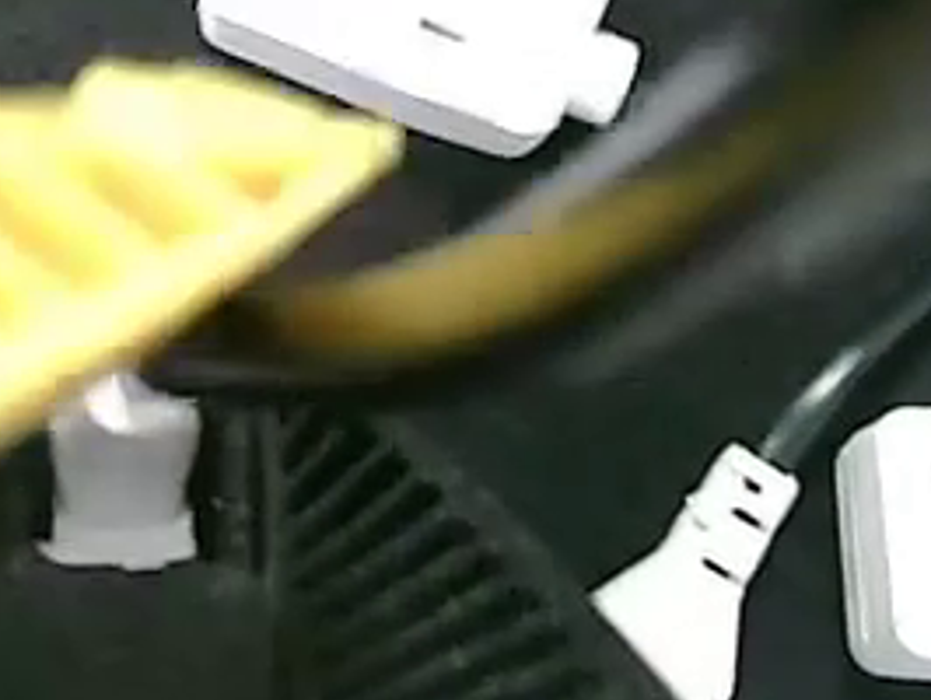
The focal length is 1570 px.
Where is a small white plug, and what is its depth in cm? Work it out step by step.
Position in the image: (124, 481)
Edges: (55, 468), (191, 476)
Size in the image = √((191 − 55)² + (476 − 468)²) = 136 px
Real size ≈ 1.1 cm
Depth = focal length × real size / size in the image = 1570 × 1.1 / 136 = 12.7 cm
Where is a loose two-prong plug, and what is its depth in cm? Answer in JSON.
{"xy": [680, 593], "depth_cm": 19.5}
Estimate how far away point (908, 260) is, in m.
0.201
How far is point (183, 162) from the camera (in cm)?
7.7
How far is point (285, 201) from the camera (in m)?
0.079
